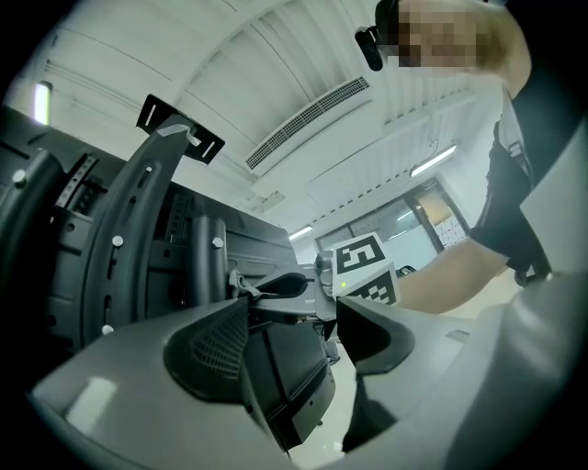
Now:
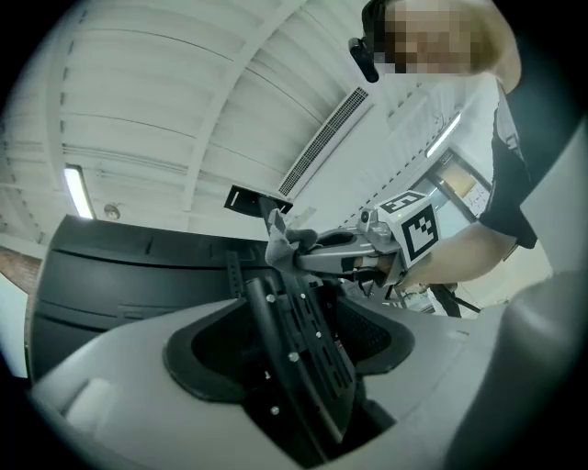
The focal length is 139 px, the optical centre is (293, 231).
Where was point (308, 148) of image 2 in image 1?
[289, 122]
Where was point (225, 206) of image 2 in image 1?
[140, 123]
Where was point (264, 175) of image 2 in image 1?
[234, 141]
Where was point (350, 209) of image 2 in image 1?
[321, 209]
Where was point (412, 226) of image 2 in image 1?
moved
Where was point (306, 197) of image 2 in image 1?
[275, 178]
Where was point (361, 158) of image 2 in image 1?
[344, 153]
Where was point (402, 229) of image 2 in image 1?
moved
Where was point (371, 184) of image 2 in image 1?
[348, 187]
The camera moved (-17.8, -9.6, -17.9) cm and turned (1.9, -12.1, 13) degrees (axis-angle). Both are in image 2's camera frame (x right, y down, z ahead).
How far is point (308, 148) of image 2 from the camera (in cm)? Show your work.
Match in image 1: (289, 122)
Lens distortion: too large to triangulate
Depth ≈ 127.9 cm
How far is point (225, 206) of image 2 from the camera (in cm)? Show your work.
Match in image 1: (140, 123)
Lens distortion: too large to triangulate
Depth ≈ 47.6 cm
